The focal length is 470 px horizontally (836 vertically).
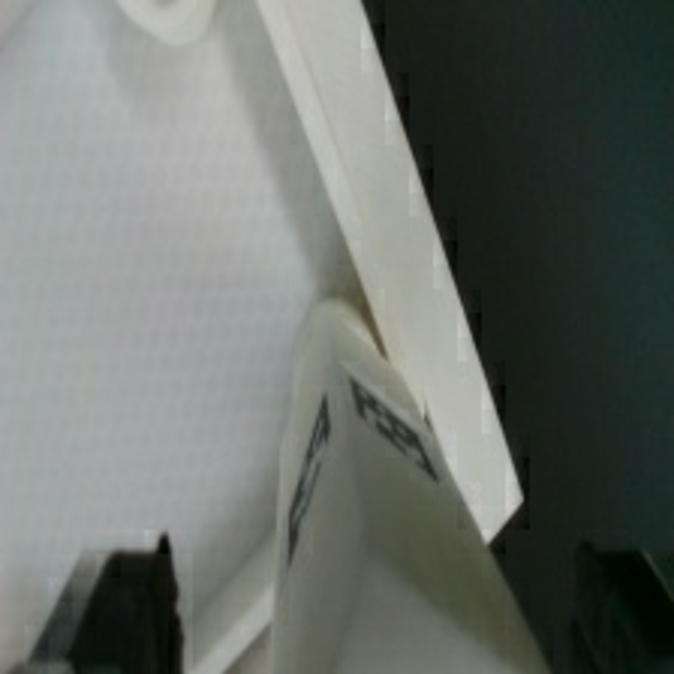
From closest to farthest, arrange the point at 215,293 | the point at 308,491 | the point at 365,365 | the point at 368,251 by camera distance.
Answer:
the point at 308,491
the point at 365,365
the point at 368,251
the point at 215,293

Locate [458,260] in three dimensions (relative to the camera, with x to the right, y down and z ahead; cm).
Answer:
(4.7, -1.6, 19.1)

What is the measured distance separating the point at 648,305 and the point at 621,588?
15.4cm

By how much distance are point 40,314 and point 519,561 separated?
20.4cm

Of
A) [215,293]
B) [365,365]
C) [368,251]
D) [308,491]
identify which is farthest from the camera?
[215,293]

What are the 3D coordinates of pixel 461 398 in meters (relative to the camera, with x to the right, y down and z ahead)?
(0.043, 0.014, 0.170)

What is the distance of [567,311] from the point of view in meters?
0.199

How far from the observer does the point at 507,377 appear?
200 mm

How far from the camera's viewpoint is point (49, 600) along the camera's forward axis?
0.192m

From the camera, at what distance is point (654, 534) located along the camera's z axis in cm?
21.6

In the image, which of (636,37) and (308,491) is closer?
(308,491)

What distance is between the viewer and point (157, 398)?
7.35 inches

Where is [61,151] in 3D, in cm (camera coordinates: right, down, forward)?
(-10.1, -3.7, 17.3)

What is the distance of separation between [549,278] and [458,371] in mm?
55

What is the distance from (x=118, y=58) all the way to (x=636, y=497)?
0.236 m

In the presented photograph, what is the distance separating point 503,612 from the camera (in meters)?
0.073

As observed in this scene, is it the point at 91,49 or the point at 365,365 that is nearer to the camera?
the point at 365,365

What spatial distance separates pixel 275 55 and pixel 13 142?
0.096m

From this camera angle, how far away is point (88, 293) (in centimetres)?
18.0

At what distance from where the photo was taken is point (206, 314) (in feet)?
0.605

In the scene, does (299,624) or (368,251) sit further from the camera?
(368,251)

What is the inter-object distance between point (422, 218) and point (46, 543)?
16.3cm

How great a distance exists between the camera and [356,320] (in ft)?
0.579
